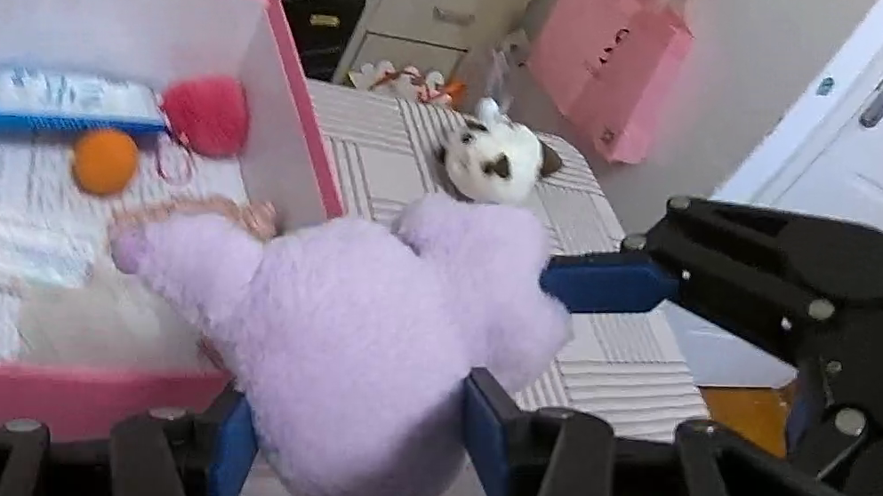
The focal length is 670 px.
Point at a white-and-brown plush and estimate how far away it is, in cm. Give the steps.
Location: (494, 157)
Endpoints: (456, 130), (532, 193)
Span in pixels = √((532 - 456)² + (193 - 130)²) = 99 px
Real span ≈ 8.0 cm
Distance from the camera = focal length × real span / span in pixels = 670 × 8.0 / 99 = 54.1 cm
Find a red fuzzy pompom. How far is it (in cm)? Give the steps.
Location: (207, 113)
Endpoints: (203, 75), (210, 158)
Span in pixels = √((210 - 203)² + (158 - 75)²) = 83 px
Real span ≈ 5.8 cm
Distance from the camera = focal length × real span / span in pixels = 670 × 5.8 / 83 = 46.8 cm
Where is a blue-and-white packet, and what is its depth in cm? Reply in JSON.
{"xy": [68, 99], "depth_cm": 39.6}
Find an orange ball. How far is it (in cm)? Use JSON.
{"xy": [104, 161], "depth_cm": 37.7}
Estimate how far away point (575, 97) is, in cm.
115.5
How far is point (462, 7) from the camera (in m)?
1.367
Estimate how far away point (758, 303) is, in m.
0.154
